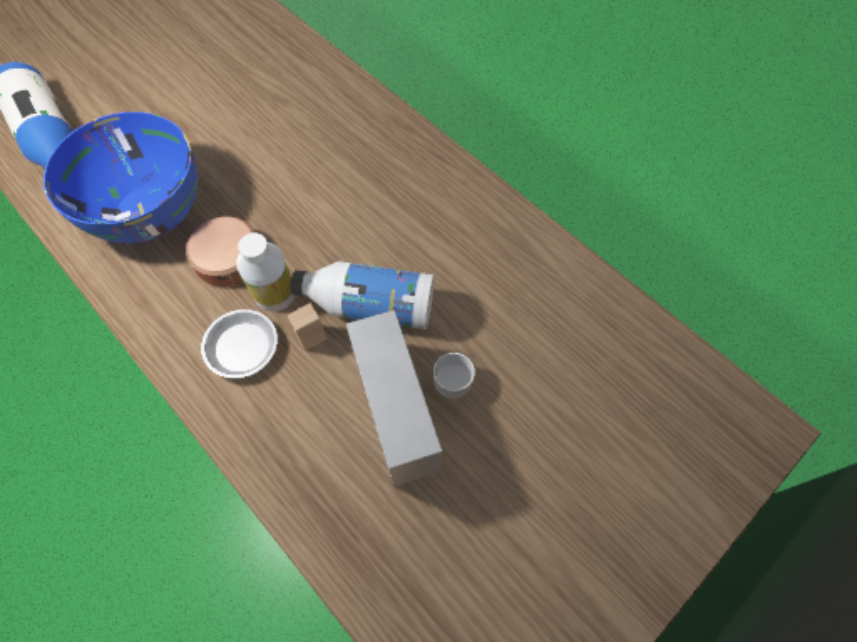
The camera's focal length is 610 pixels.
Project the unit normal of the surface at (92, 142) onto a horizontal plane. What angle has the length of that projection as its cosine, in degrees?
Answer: About 10 deg.
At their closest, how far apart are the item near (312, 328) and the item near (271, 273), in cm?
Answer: About 4.0cm.
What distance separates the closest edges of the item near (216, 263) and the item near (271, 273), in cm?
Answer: About 1.1cm.
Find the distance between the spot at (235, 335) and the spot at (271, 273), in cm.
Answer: About 9.9cm.
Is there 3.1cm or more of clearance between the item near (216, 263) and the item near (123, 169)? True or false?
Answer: False.
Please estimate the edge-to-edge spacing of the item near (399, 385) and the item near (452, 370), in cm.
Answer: About 2.3cm.
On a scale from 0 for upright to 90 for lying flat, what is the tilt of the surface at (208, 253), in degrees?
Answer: About 90 deg.
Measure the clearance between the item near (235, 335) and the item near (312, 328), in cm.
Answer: About 2.0cm.
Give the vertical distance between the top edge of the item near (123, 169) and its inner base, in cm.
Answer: About 8.8cm.
